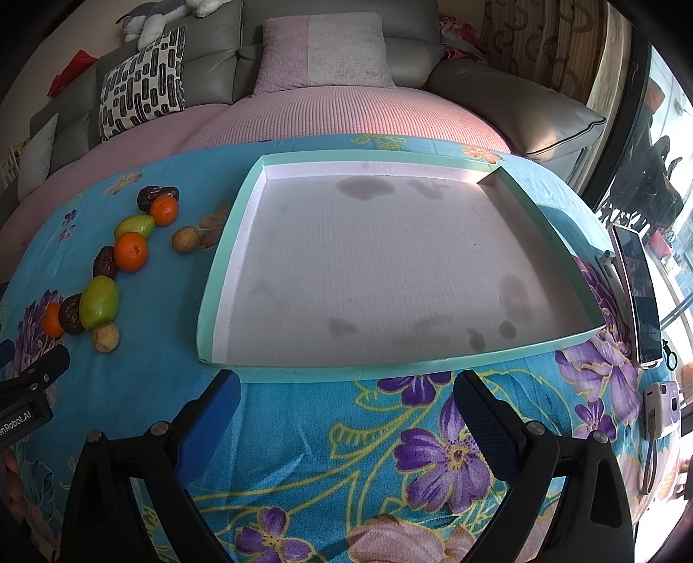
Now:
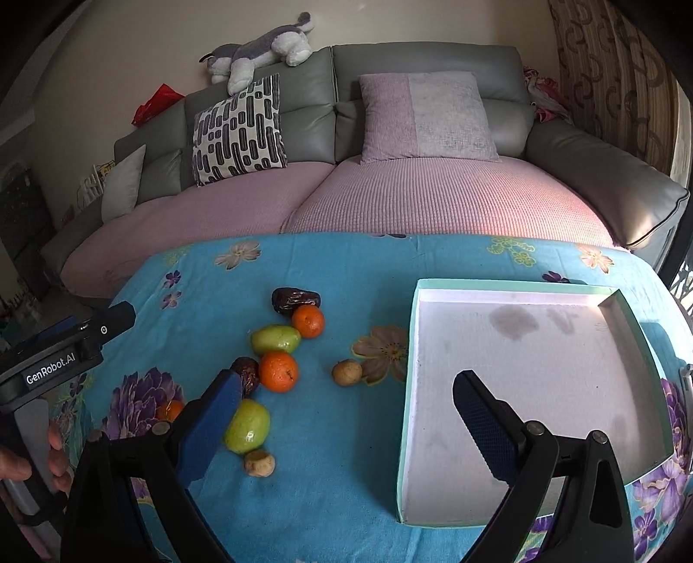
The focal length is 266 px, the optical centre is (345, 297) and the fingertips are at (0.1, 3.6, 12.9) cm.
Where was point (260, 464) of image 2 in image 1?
[102, 332]
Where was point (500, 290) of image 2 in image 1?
[349, 160]
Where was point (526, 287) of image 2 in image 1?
[380, 156]
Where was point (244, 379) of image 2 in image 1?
[101, 262]
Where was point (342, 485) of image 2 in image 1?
[169, 345]
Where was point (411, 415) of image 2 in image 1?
[236, 266]
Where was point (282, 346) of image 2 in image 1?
[136, 230]
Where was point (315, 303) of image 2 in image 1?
[173, 195]
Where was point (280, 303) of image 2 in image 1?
[142, 200]
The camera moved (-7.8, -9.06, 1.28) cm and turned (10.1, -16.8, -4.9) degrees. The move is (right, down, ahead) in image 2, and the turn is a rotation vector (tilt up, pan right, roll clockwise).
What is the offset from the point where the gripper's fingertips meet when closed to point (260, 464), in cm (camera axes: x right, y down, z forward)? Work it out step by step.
Match in image 1: (102, 332)
Lens distortion: too large to triangulate
Estimated depth: about 17.3 cm
Right of the camera: about -6.8 cm
Down from the camera: about 13.3 cm
From the fingertips = (right, down, depth) - fingertips = (-6.8, 13.3, 17.3) - (0.1, 3.6, 12.9) = (-6.9, 9.7, 4.4) cm
Is that point where the fingertips would close? no
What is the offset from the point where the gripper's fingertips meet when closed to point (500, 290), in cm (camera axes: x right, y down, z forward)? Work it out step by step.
Match in image 1: (349, 160)
Lens distortion: too large to triangulate
Estimated depth: about 26.1 cm
Right of the camera: about 17.3 cm
Down from the camera: about -0.8 cm
From the fingertips = (right, down, depth) - fingertips = (17.3, -0.8, 26.1) - (0.1, 3.6, 12.9) = (17.2, -4.4, 13.2) cm
Is that point where the fingertips would close? no
